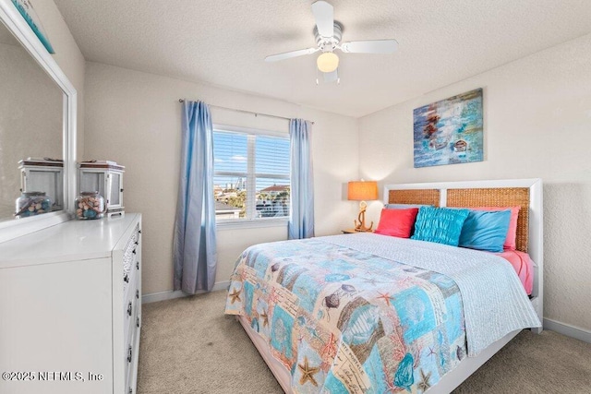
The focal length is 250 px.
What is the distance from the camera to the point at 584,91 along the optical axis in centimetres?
213

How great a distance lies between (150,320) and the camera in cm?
240

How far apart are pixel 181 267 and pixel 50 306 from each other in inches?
87.1

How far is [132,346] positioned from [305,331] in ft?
3.54

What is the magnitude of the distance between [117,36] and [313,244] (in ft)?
8.20

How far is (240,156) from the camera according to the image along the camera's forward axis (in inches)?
135

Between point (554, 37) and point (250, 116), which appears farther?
point (250, 116)

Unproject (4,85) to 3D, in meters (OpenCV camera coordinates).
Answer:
(-1.25, -0.48, 1.09)

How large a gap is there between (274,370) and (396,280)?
0.98 meters

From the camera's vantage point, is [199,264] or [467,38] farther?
[199,264]

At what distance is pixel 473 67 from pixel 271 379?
3391 millimetres

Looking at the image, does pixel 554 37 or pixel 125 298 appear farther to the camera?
pixel 554 37

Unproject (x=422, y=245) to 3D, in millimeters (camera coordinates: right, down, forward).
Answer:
(1173, 452, 2348)

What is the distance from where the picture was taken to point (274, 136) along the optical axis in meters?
3.59

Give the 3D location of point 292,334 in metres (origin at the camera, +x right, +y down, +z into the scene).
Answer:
(-0.02, 0.79, 1.46)

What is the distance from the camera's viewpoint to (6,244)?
100 centimetres

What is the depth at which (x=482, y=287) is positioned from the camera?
1.61 metres

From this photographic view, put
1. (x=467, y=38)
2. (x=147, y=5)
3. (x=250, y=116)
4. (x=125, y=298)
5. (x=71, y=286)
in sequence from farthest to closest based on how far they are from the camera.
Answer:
(x=250, y=116), (x=467, y=38), (x=147, y=5), (x=125, y=298), (x=71, y=286)

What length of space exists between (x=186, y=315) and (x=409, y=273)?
7.03ft

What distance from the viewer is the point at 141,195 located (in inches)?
110

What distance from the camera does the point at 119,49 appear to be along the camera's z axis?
236 centimetres

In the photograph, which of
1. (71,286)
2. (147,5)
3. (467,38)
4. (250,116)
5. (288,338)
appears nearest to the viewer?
(71,286)

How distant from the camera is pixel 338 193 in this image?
4188 mm
